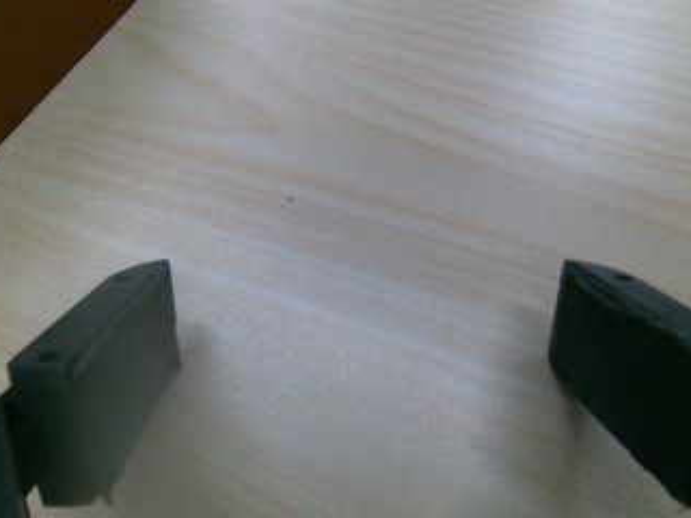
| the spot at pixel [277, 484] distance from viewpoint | 11 cm |
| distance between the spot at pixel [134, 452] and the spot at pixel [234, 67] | 13 cm |
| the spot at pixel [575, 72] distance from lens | 18 cm |
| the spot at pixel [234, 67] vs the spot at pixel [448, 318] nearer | the spot at pixel [448, 318] |
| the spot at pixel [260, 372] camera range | 12 cm |
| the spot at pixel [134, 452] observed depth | 11 cm |
